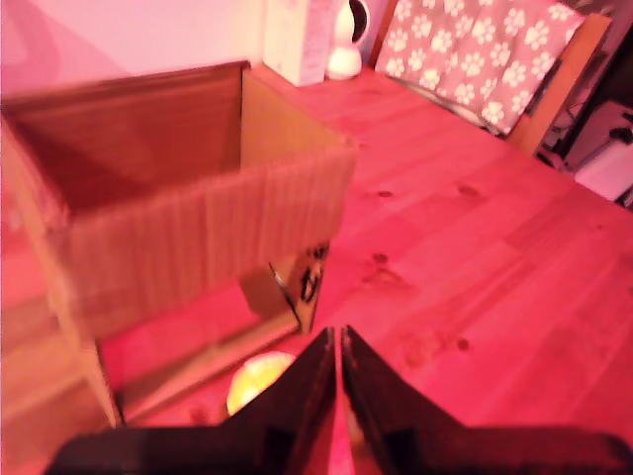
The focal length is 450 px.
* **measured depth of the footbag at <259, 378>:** 27.2 centimeters.
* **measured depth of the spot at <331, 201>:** 25.7 centimeters.
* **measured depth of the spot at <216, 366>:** 30.9 centimeters.
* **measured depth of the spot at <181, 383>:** 29.5 centimeters.
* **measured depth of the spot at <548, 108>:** 64.4 centimeters.
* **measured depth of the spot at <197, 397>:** 30.3 centimeters.
